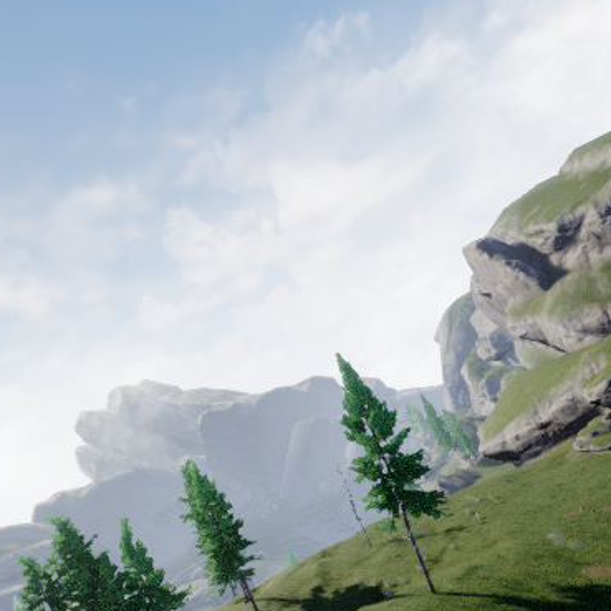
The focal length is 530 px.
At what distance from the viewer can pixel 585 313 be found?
225 feet

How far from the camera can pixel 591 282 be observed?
2786 inches

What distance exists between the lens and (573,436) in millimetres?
54985

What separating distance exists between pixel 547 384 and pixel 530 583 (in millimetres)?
32576

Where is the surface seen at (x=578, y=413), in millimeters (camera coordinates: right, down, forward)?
(26459, 11166, 54401)

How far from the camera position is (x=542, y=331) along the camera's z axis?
3031 inches

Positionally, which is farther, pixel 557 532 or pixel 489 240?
pixel 489 240

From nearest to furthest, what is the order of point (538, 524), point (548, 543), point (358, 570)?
point (548, 543)
point (538, 524)
point (358, 570)

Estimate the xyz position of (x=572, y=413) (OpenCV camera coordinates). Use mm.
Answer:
(26029, 11254, 54783)

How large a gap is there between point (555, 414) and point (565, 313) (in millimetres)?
18802

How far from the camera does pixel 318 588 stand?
41.5 metres

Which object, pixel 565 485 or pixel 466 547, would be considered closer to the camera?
pixel 466 547

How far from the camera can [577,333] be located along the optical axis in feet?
222

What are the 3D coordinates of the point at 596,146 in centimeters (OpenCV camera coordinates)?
(3881, -2045, 8091)

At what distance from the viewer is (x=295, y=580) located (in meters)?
44.8

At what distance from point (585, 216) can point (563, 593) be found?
186 feet

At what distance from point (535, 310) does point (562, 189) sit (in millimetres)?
18243

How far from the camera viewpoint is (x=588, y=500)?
38343 millimetres

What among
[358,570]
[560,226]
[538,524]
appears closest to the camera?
[538,524]

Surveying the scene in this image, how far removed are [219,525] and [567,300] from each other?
174 feet

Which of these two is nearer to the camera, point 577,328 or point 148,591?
point 148,591

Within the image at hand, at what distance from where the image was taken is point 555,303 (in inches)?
2885

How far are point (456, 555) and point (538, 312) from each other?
150ft
